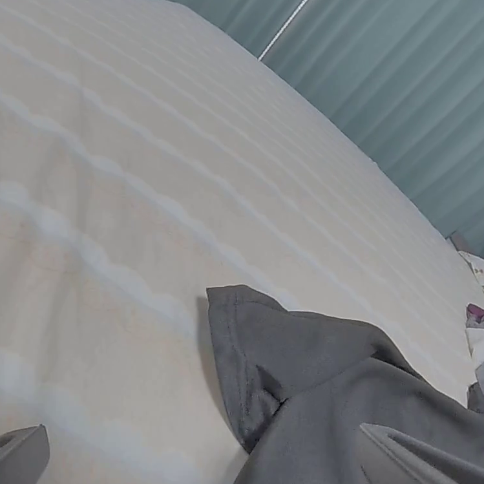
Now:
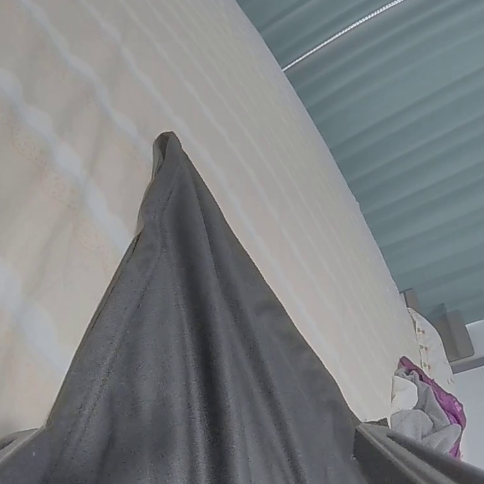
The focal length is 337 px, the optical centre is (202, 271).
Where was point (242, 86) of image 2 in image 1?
[221, 87]
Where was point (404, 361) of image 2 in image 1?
[471, 309]
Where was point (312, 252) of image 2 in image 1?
[345, 230]
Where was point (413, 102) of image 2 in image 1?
[396, 45]
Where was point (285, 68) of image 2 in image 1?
[262, 55]
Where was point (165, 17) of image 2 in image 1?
[121, 46]
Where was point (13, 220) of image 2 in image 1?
[10, 307]
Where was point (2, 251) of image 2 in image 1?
[5, 343]
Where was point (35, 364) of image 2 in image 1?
[71, 452]
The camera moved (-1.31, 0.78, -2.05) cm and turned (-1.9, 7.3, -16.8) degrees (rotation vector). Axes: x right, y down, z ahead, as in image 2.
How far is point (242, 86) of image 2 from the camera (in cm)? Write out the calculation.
Same point in image 1: (221, 87)
Lens distortion: too large to triangulate
Depth ~ 55.2 cm
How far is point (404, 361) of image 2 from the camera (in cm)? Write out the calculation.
Same point in image 1: (471, 309)
Lens distortion: too large to triangulate
Depth ~ 78.3 cm
